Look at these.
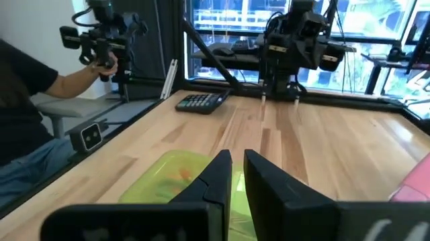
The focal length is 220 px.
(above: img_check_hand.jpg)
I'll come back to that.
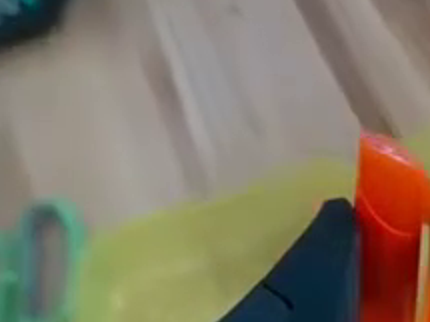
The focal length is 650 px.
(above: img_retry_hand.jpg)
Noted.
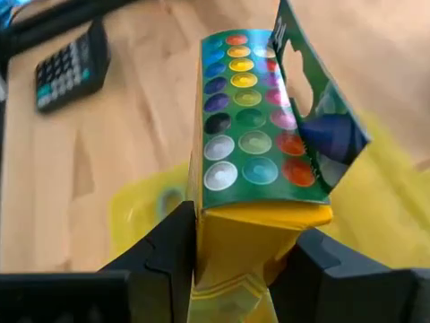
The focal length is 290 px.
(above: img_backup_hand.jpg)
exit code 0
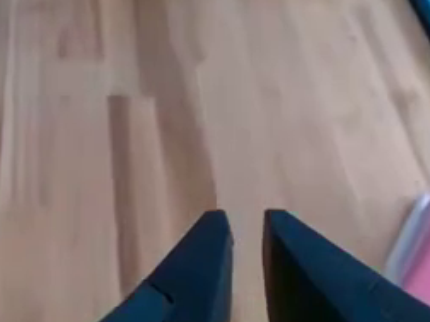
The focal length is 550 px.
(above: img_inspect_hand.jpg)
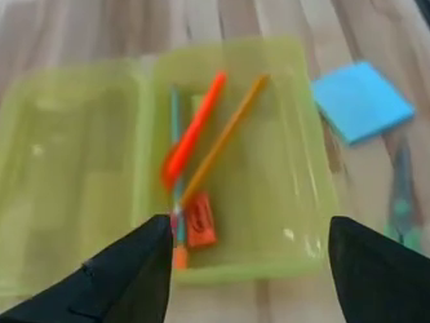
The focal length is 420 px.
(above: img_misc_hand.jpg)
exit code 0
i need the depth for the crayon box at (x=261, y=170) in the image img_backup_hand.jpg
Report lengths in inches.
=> ~2.8 inches
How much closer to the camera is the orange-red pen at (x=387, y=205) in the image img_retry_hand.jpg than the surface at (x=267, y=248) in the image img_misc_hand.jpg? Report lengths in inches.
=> 8.6 inches
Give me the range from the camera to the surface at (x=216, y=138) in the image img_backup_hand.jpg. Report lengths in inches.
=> ~3.2 inches
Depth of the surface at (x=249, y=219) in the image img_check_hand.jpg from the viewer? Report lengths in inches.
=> ~11.6 inches
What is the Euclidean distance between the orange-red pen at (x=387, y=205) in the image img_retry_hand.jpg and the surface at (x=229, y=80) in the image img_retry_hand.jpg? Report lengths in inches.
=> ~11.8 inches
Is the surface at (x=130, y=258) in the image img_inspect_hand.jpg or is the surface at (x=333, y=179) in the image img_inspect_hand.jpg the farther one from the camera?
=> The surface at (x=333, y=179) in the image img_inspect_hand.jpg
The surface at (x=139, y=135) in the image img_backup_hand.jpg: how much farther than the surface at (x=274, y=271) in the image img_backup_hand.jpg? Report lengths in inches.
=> ~11.5 inches
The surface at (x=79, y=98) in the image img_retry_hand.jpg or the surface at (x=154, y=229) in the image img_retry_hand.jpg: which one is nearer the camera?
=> The surface at (x=154, y=229) in the image img_retry_hand.jpg
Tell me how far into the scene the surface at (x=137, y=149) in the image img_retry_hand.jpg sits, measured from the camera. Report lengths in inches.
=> ~15.1 inches
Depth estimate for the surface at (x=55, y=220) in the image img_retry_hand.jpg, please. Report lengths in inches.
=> ~14.6 inches
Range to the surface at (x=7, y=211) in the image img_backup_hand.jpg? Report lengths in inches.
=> ~14.0 inches
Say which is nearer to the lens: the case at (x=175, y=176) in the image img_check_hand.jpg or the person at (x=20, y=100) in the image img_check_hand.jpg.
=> The case
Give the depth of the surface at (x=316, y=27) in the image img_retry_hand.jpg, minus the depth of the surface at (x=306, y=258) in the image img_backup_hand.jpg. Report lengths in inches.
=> 13.1 inches
